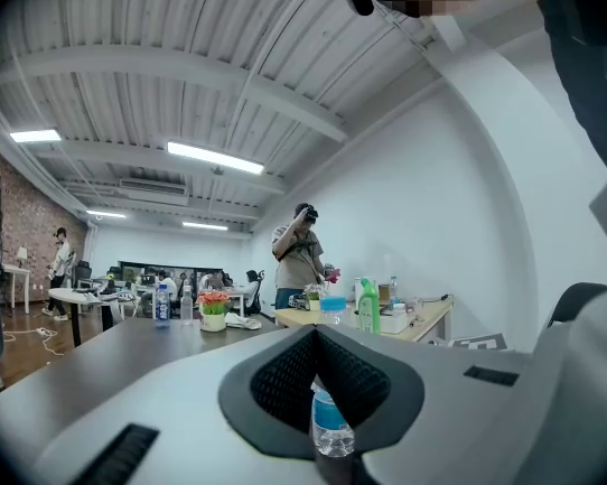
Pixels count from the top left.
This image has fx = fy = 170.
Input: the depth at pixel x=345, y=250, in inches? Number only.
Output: 81.0
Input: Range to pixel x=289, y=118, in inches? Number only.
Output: 79.3
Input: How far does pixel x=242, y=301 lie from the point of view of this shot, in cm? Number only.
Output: 303.4
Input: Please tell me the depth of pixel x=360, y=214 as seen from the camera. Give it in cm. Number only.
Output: 189.9
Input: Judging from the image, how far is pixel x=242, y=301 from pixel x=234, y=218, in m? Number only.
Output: 3.037
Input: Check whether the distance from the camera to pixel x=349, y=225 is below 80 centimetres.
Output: no
